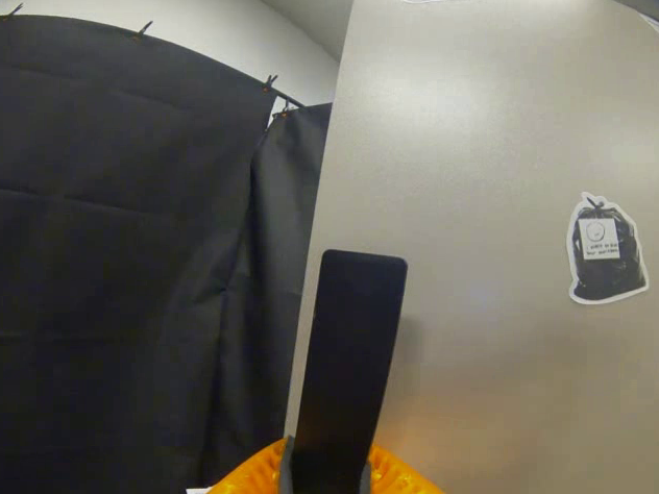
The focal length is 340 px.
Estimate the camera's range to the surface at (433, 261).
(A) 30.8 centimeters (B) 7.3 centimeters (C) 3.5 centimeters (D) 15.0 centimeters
D
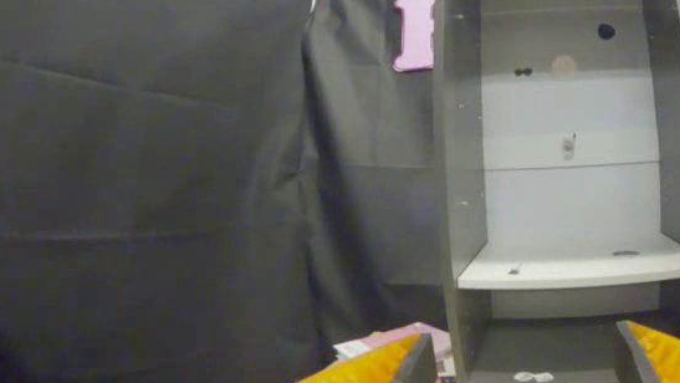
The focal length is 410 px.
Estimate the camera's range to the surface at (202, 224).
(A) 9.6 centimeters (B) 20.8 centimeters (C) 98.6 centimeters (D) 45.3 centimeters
C
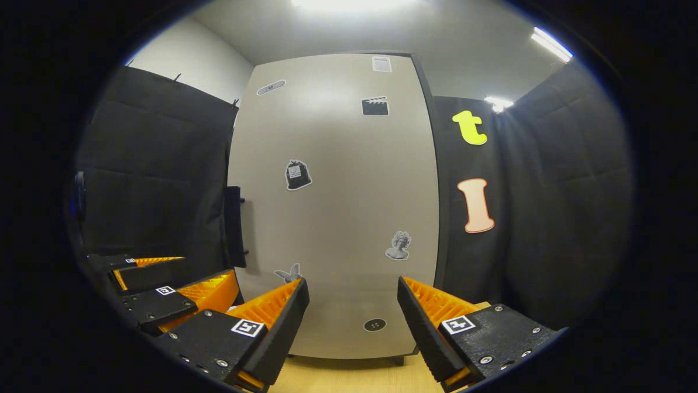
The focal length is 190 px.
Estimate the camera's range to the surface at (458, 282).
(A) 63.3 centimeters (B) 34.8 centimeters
A
